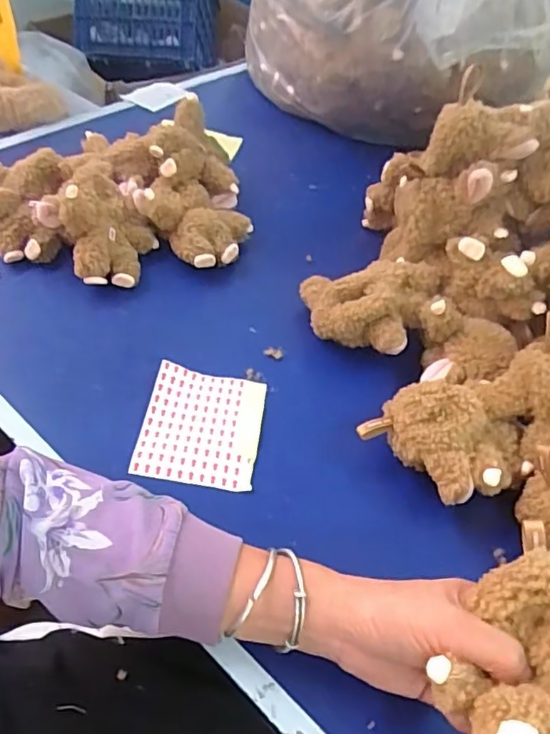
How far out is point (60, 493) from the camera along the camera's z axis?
352 mm

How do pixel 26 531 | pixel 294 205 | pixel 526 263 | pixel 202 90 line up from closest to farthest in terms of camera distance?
pixel 26 531 → pixel 526 263 → pixel 294 205 → pixel 202 90

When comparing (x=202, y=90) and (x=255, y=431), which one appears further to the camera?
(x=202, y=90)

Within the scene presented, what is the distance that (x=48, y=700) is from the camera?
39.4 cm

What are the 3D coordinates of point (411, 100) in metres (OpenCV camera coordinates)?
(0.171, -0.334, 0.795)

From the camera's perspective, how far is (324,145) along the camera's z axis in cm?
87.2

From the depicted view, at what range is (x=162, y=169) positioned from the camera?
25.52 inches

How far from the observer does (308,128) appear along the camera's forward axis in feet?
2.940

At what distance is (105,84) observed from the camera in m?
1.419

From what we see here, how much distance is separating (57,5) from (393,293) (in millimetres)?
1480

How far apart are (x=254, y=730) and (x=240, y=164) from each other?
0.694 m

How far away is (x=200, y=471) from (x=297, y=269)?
0.302m

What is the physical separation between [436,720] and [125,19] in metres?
1.660

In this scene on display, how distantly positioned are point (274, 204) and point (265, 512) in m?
0.463

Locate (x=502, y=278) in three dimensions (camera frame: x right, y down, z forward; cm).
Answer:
(20.2, -7.5, 54.7)

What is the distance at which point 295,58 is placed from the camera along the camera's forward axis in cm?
85.5

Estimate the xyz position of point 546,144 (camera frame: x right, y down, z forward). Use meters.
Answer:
(0.228, -0.185, 0.536)

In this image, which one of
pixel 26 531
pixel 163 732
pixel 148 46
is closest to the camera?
pixel 26 531

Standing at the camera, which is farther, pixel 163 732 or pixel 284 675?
pixel 163 732

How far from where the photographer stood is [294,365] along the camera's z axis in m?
0.560

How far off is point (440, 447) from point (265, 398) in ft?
0.525

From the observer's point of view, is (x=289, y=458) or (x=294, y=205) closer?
(x=289, y=458)

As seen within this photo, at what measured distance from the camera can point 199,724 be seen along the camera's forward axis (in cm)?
39.9
